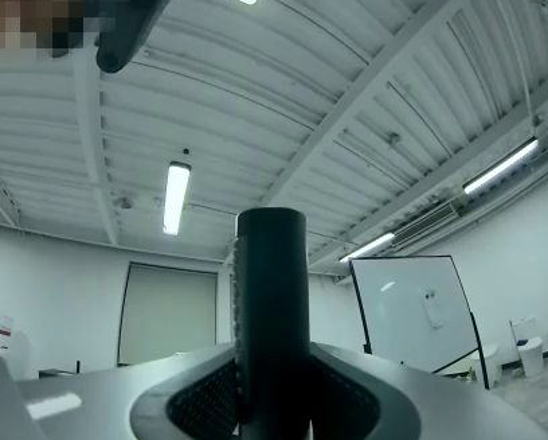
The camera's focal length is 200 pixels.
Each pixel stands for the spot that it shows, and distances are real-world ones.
**Now find how far the spot at pixel (276,101) is from the spot at pixel (404,276).**
About 1.76 m.

**For this image, is the camera closer to the spot at pixel (126,90) or not, when compared with the spot at pixel (180,334)? Reply YES or NO.**
YES.

**Would the spot at pixel (376,106) be farther from the viewpoint than the spot at pixel (184,242)? Reply YES or NO.**
NO.

